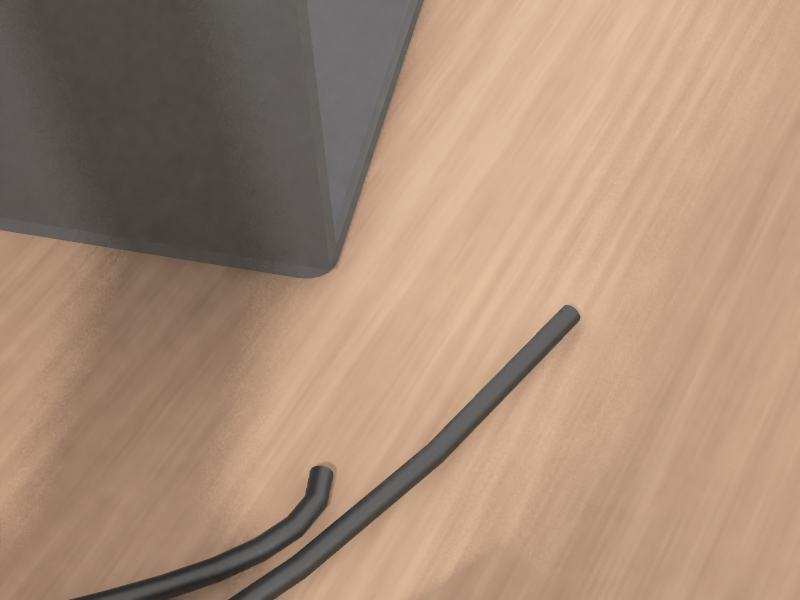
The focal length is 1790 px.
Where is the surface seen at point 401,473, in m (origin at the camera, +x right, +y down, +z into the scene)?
(0.000, 0.046, 0.470)

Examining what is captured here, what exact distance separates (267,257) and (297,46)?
10.4cm

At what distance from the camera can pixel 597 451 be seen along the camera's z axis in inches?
19.06

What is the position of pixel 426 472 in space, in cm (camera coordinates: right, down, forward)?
(0.7, 4.6, 47.3)

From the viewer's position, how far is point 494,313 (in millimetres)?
519

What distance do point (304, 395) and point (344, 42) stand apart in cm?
14.4

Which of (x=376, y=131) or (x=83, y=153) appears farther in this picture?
(x=376, y=131)

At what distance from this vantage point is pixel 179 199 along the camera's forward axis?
50.2cm

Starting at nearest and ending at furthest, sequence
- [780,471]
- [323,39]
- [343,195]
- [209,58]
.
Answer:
[209,58] → [780,471] → [343,195] → [323,39]

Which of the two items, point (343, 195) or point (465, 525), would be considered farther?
point (343, 195)

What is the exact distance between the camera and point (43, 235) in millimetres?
535

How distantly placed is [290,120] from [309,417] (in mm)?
85

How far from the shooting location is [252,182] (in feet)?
1.597

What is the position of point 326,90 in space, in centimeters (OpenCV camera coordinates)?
(-2.3, -6.7, 57.0)

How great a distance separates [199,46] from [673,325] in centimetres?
16.6

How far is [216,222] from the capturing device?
50.9 cm

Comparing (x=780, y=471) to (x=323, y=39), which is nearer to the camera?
(x=780, y=471)

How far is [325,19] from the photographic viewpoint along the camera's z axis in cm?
59.6

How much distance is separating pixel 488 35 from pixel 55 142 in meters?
0.180

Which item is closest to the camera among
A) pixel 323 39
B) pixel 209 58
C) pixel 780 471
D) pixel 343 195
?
pixel 209 58

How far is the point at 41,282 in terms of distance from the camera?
1.722ft

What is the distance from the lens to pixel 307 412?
492mm
